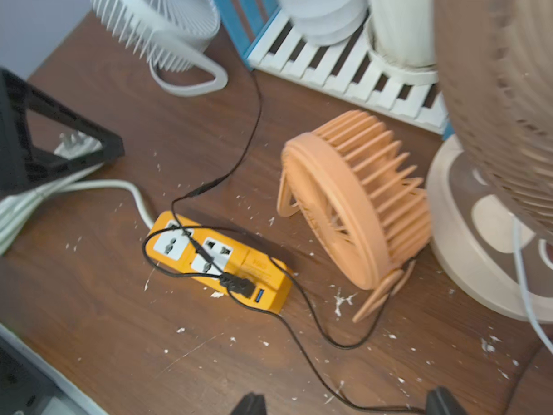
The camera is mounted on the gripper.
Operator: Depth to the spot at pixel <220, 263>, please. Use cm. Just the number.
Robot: 32.0
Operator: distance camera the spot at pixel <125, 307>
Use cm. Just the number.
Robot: 36.9
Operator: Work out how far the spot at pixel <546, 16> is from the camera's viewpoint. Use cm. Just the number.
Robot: 11.2
